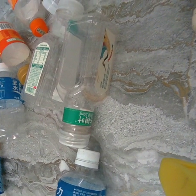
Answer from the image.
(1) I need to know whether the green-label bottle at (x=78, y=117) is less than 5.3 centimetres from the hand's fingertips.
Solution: no
